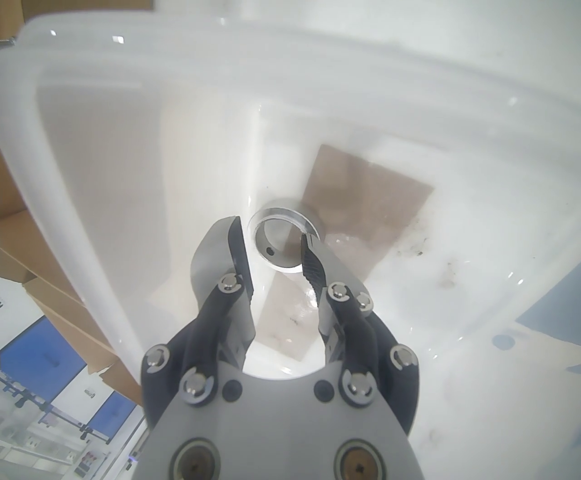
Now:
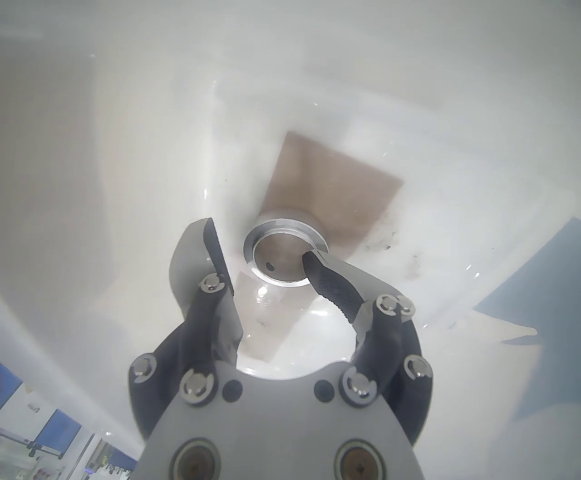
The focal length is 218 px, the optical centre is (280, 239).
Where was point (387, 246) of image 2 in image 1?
[419, 252]
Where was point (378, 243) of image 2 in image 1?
[409, 249]
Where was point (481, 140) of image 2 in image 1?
[513, 147]
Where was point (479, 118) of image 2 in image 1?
[509, 126]
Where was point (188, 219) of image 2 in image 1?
hidden
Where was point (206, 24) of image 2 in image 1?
[253, 58]
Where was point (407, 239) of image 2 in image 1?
[440, 245]
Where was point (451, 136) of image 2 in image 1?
[482, 144]
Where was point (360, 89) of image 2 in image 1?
[388, 105]
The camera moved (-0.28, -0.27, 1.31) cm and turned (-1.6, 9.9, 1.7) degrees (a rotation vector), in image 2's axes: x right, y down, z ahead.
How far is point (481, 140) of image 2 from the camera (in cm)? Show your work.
Match in image 1: (513, 147)
Lens distortion: too large to triangulate
Estimated depth ~ 9.0 cm
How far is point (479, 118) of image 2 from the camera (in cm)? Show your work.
Match in image 1: (509, 126)
Lens distortion: too large to triangulate
Estimated depth ~ 8.6 cm
